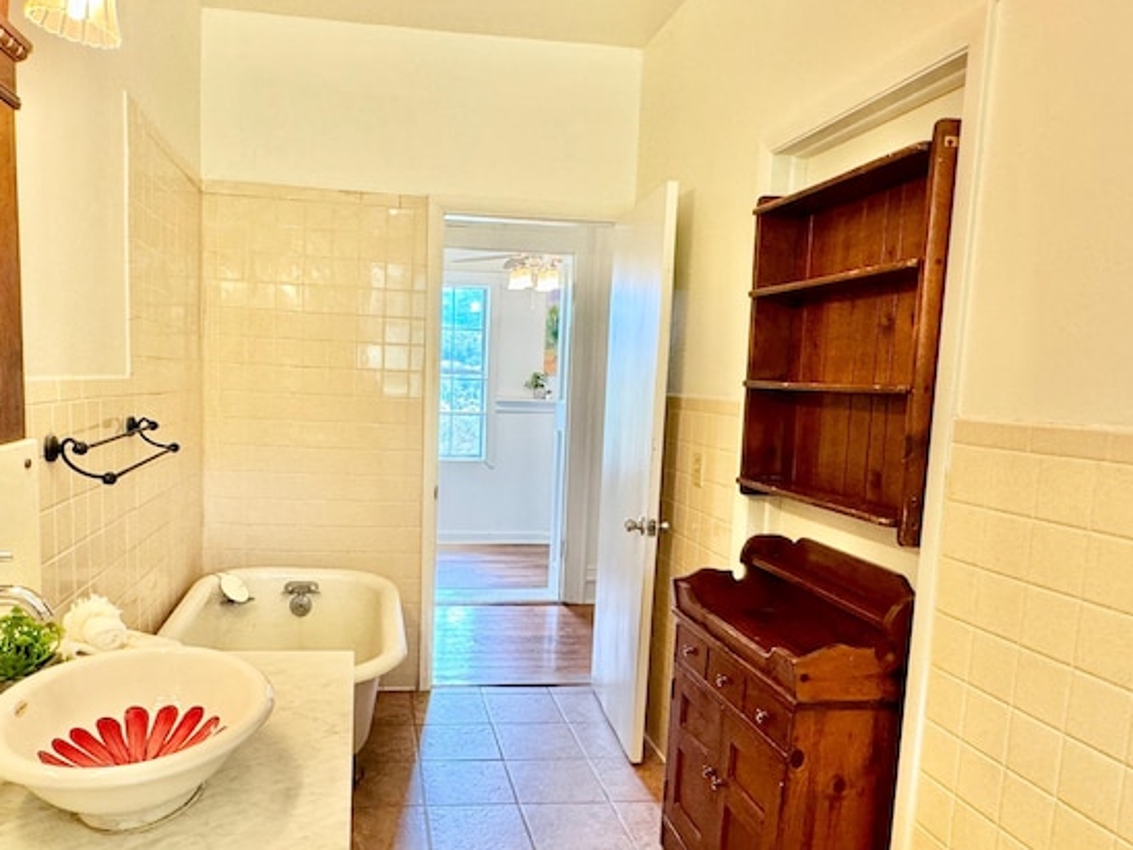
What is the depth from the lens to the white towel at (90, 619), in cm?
148.4
